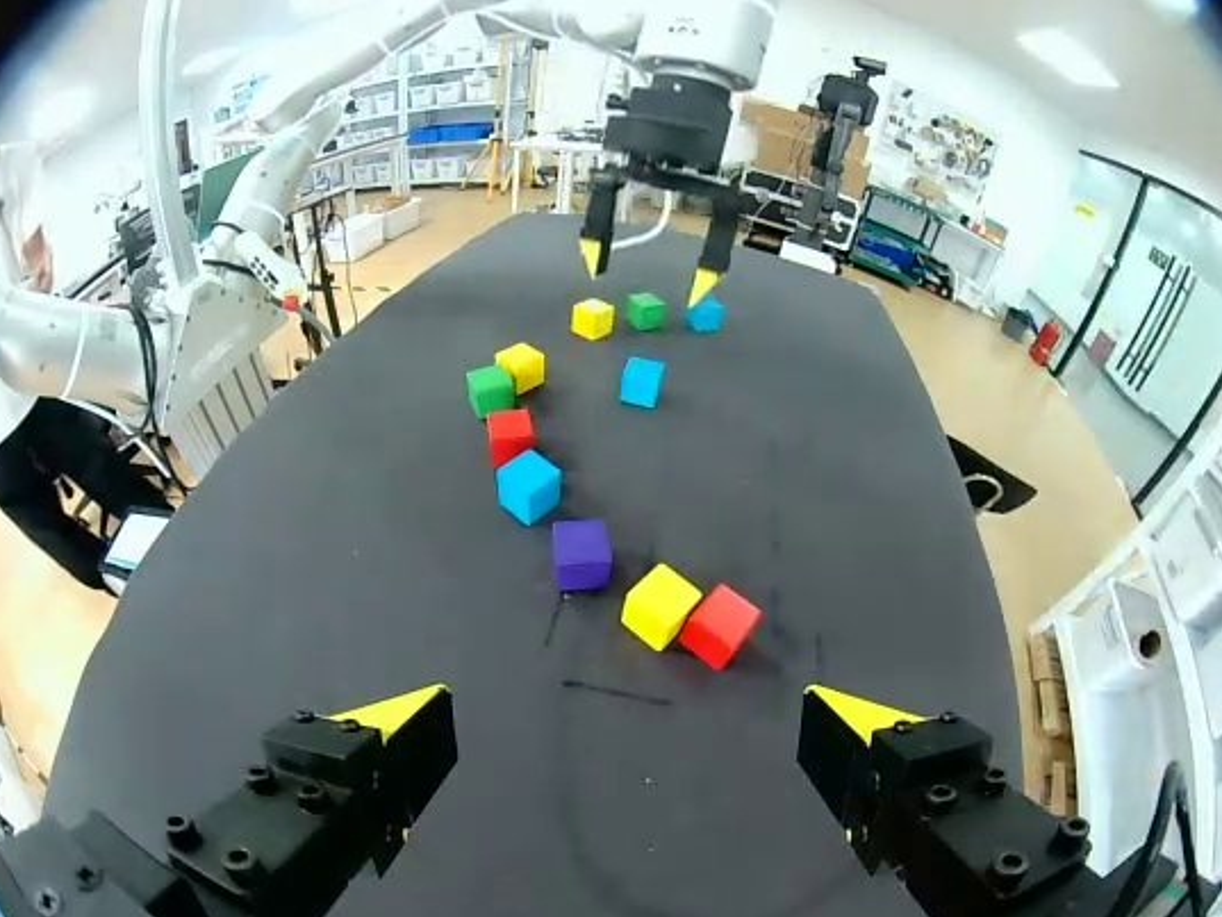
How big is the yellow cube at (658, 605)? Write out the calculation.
Real span ≈ 4.2 cm
Opposite edges: (636, 636), (681, 576)
Span in the image = √((681 − 636)² + (636 − 576)²) = 75 px
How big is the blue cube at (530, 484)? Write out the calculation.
Real span ≈ 3.9 cm
Opposite edges: (506, 509), (550, 465)
Span in the image = √((550 − 506)² + (509 − 465)²) = 62 px
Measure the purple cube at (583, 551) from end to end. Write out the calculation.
Real span ≈ 3.9 cm
Opposite edges: (583, 522), (583, 590)
Span in the image = 590 − 522 = 68 px
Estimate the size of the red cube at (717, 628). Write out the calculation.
Real span ≈ 4.1 cm
Opposite edges: (697, 656), (742, 596)
Span in the image = √((742 − 697)² + (656 − 596)²) = 75 px
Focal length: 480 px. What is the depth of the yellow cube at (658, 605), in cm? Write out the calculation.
Depth = focal length × real span / span in the image = 480 × 4.2 / 75 = 26.9 cm
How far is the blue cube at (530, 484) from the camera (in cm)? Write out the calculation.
Depth = focal length × real span / span in the image = 480 × 3.9 / 62 = 30.2 cm
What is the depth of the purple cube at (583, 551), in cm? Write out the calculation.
Depth = focal length × real span / span in the image = 480 × 3.9 / 68 = 27.5 cm
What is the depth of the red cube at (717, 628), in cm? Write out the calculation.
Depth = focal length × real span / span in the image = 480 × 4.1 / 75 = 26.2 cm
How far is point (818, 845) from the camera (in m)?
0.201
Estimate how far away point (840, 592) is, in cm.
30.6
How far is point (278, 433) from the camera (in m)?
0.327
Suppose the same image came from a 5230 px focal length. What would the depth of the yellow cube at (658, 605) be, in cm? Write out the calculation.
Depth = focal length × real span / span in the image = 5230 × 4.2 / 75 = 292.9 cm
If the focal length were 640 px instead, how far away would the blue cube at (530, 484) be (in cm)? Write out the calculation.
Depth = focal length × real span / span in the image = 640 × 3.9 / 62 = 40.3 cm
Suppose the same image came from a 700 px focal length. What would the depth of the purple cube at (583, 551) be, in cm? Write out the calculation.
Depth = focal length × real span / span in the image = 700 × 3.9 / 68 = 40.1 cm
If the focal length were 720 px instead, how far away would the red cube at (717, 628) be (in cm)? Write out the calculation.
Depth = focal length × real span / span in the image = 720 × 4.1 / 75 = 39.4 cm
